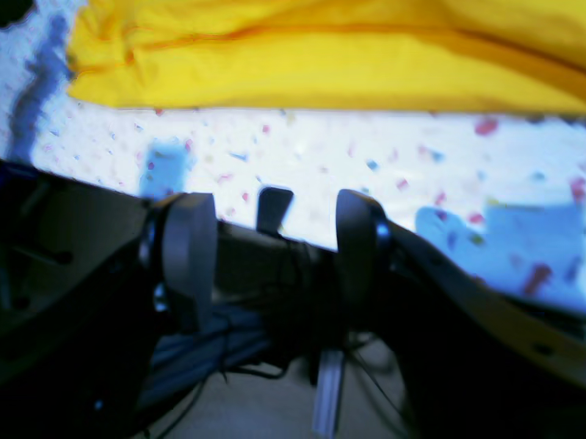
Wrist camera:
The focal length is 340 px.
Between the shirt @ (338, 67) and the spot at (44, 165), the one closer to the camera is the shirt @ (338, 67).
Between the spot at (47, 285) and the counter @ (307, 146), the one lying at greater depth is the spot at (47, 285).
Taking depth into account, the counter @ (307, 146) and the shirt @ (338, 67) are 6.6 centimeters apart.
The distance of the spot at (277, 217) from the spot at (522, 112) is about 18.7 centimeters.
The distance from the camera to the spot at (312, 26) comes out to 28.7 centimeters.
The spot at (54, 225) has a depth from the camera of 160.4 centimeters.
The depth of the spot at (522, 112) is 22.1 centimeters.
